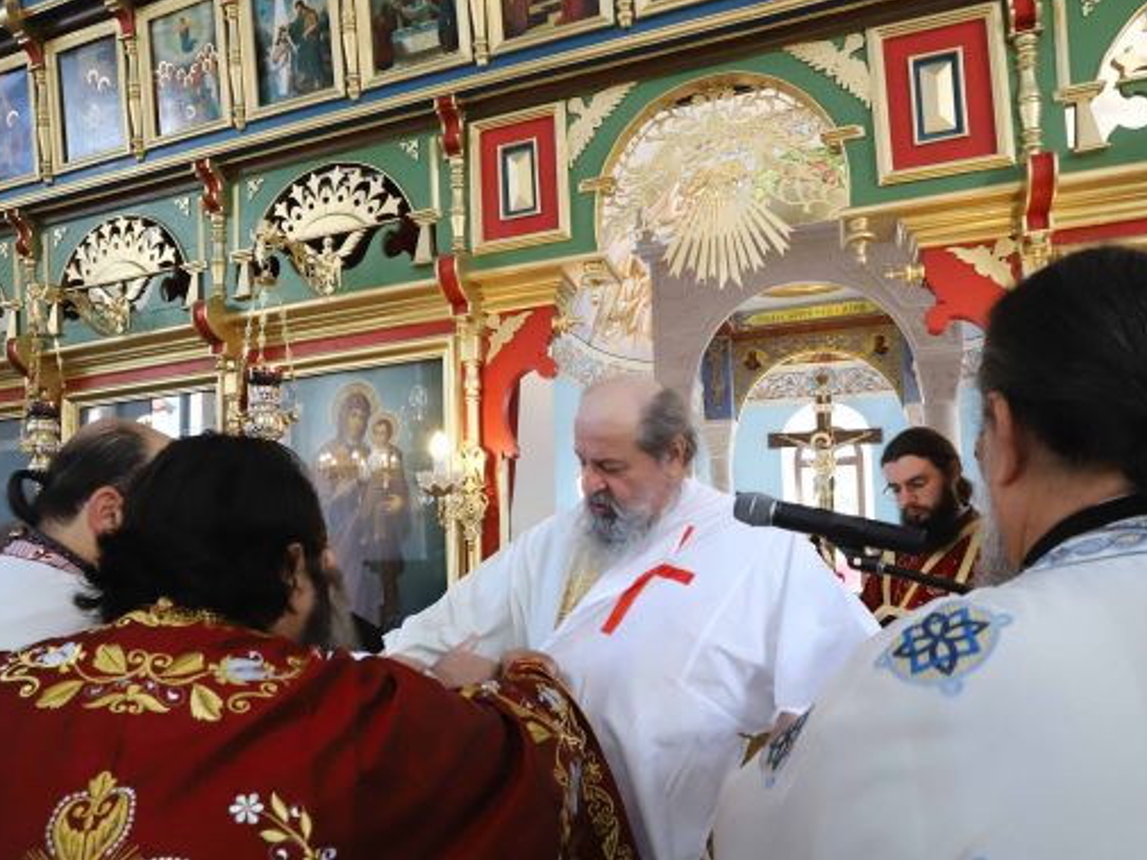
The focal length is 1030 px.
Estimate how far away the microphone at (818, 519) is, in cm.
157.0
